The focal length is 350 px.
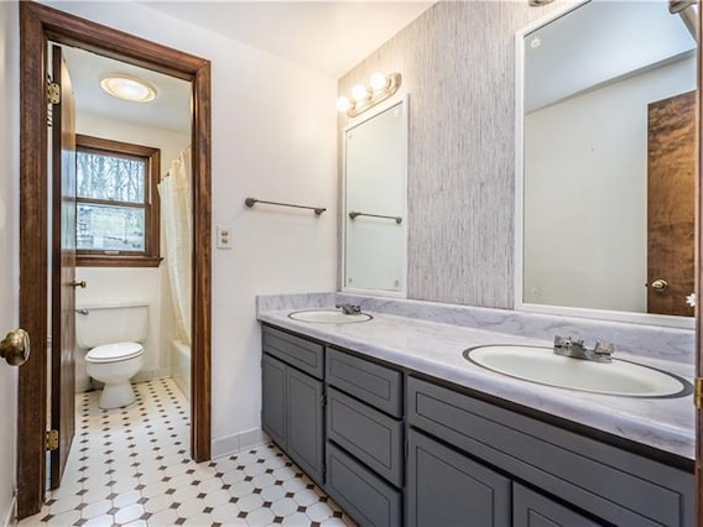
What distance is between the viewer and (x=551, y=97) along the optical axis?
4.45ft

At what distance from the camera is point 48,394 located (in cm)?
159

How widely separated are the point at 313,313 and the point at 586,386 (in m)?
1.34

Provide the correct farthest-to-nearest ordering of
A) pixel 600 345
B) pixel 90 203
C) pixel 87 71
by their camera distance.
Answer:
1. pixel 90 203
2. pixel 87 71
3. pixel 600 345

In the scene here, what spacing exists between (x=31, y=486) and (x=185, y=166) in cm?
198

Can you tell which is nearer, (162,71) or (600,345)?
(600,345)

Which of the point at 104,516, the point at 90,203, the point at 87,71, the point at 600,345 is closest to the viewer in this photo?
the point at 600,345

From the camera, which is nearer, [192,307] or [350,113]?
[192,307]

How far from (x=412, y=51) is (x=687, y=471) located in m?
1.94

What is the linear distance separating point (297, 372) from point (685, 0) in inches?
73.2

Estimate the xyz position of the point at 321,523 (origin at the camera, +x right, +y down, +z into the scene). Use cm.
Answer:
(-12, 105, 139)

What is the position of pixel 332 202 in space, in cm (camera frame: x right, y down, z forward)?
(-13, -41, 234)

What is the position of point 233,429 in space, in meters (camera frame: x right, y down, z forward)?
(-0.67, 0.94, 1.93)

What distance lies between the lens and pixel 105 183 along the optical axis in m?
2.93

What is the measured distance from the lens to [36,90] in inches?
54.8

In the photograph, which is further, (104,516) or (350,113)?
(350,113)

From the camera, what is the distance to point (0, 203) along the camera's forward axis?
3.86ft

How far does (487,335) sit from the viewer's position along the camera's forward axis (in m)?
1.39

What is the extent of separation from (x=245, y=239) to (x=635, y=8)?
1.86 m

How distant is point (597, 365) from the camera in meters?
1.05

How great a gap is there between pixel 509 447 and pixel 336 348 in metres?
0.73

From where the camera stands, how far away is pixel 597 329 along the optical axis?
3.83 ft

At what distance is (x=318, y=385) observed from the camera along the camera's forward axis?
1.52m
